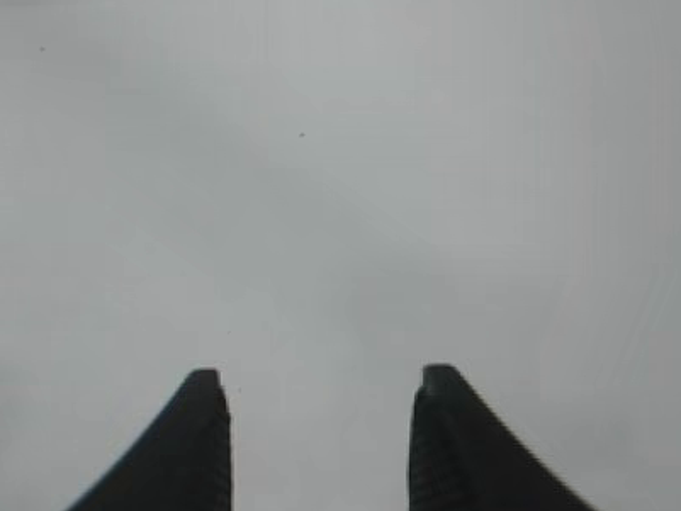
How far away from the viewer does pixel column 568, row 289 sit? Reply in plain English. Seen from the camera, pixel column 568, row 289 lies at a depth of 14.8 in.
How far is pixel column 391, row 328 from where the picture was taken? Reply in plain English. In camera coordinates, pixel column 391, row 328 has a depth of 13.9 in.
Which object has the greater depth, pixel column 33, row 41 or pixel column 661, row 230? Reply in plain English. Given pixel column 33, row 41 and pixel column 661, row 230, the farther one from the lens is pixel column 661, row 230.
Camera distance of pixel column 579, row 440? Reply in plain English. The camera sees pixel column 579, row 440 at a depth of 15.3 in.
For this image, determine the depth of pixel column 600, row 494. Reply in plain English. Relative to the camera, pixel column 600, row 494 sits at a depth of 15.6 in.
